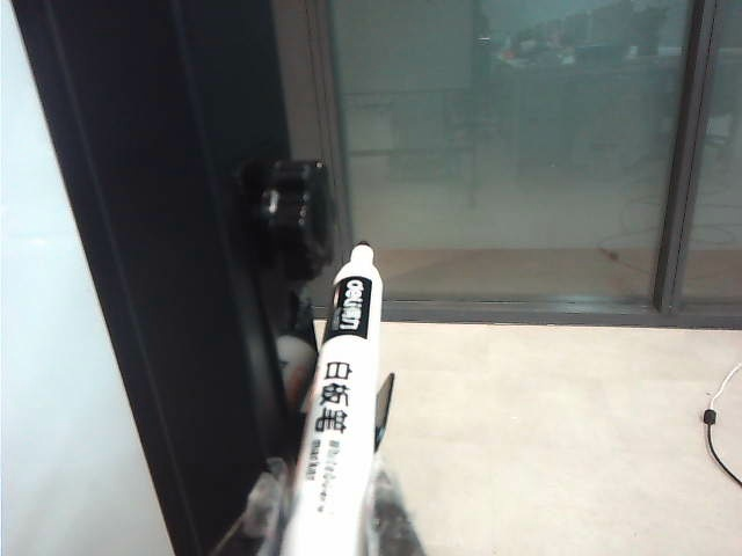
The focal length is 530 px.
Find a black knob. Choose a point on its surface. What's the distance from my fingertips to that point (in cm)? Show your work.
Where the fingertips would meet: pixel (328, 481), depth ≈ 9.6 cm
Black knob: pixel (295, 202), depth ≈ 9.9 cm
Forward = object depth − fingertip depth = 9.9 − 9.6 = 0.3 cm
Right of the fingertips ≈ -0.7 cm
Down from the fingertips ≈ -5.1 cm
Distance = √(forward² + right² + down²) = √(0.3² + (-0.7)² + (-5.1)²) = 5.2 cm
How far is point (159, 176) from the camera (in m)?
0.089
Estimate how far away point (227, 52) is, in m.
0.089
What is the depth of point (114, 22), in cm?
7.9
